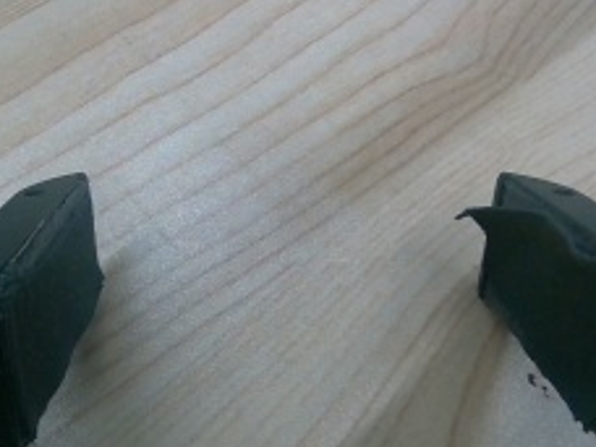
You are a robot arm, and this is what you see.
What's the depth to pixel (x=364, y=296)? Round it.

11 centimeters

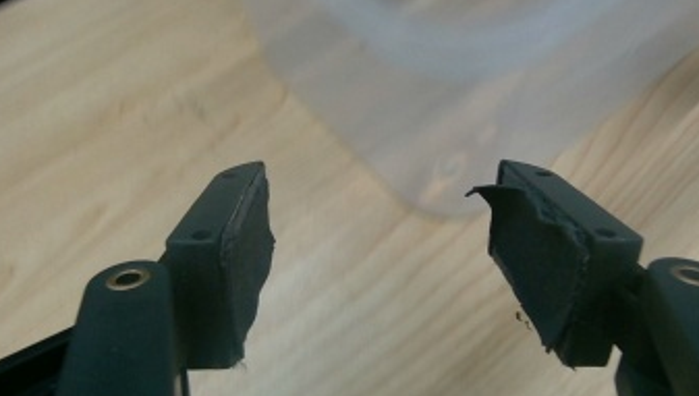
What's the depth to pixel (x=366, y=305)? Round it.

19 centimeters

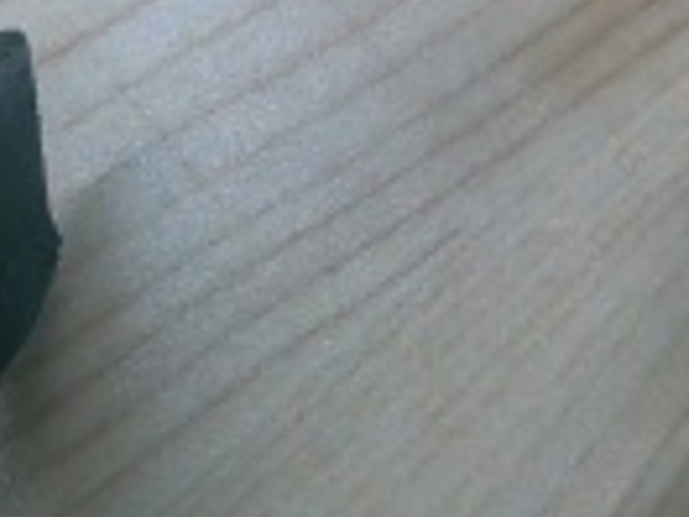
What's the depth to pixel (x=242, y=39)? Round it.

12 centimeters

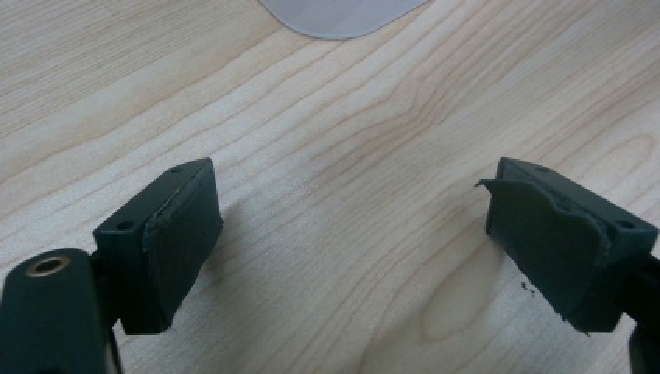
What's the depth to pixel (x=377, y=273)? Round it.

10 centimeters

